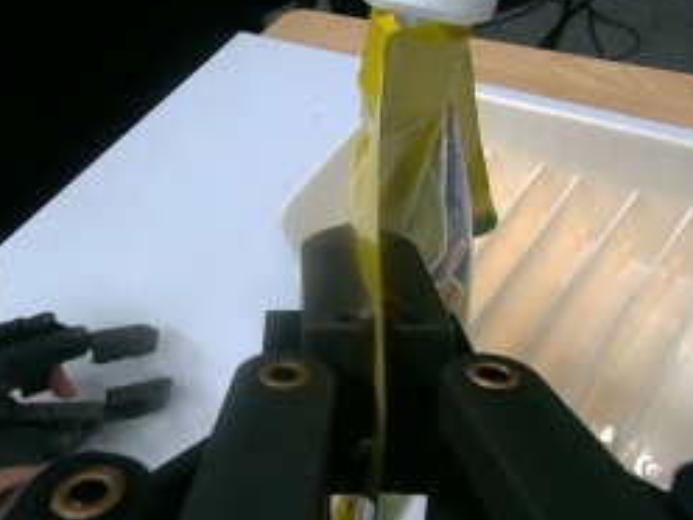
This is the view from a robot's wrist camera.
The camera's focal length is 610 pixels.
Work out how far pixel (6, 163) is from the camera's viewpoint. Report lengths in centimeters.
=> Its depth is about 109.5 centimeters.
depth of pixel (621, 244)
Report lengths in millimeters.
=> Estimated at 350 millimeters.
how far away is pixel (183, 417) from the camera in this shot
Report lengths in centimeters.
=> Somewhere near 37.6 centimeters.
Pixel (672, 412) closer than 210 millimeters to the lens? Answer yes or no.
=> no
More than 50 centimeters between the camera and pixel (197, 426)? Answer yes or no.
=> no
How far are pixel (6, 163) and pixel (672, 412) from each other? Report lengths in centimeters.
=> Somewhere around 115.2 centimeters.
